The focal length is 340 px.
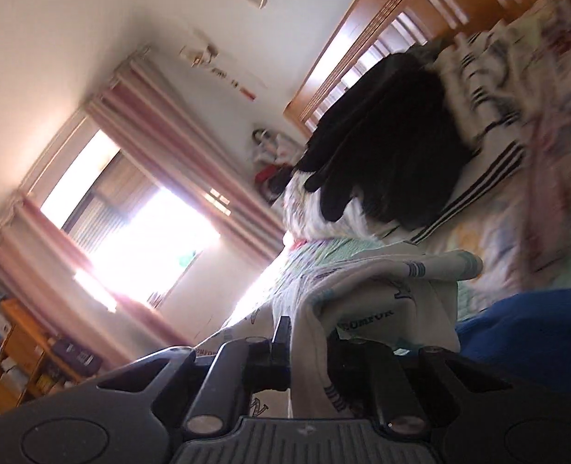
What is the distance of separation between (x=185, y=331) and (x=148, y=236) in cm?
114.8

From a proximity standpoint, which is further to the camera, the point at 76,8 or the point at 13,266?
the point at 13,266

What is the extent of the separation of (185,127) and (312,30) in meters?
1.58

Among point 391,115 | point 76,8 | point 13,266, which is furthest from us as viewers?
point 13,266

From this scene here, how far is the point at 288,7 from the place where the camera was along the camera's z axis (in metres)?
1.35

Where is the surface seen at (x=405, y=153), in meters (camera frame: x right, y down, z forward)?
(0.183, -0.121, 0.498)

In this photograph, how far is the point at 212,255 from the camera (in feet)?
9.21

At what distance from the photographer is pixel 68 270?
2477mm

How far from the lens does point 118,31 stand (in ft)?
6.97

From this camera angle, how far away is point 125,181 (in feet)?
11.00

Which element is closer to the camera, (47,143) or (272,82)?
(272,82)

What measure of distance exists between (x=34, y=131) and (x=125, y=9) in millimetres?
1152

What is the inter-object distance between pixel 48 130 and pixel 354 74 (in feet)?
8.18

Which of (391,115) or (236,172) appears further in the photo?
(236,172)

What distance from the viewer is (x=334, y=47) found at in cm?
122.2

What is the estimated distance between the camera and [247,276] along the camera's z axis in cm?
283.5

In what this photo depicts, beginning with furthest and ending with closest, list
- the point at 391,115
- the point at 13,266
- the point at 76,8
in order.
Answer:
the point at 13,266 > the point at 76,8 > the point at 391,115

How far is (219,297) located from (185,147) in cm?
125.4

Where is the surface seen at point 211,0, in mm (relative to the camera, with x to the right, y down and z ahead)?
(-442, -1314, 1611)

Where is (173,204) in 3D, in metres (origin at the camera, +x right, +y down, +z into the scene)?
(-1.131, -0.281, 3.371)

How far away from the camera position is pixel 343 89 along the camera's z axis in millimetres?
1409

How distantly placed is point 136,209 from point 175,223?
0.48 m

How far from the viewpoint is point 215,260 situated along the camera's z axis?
2.81 metres
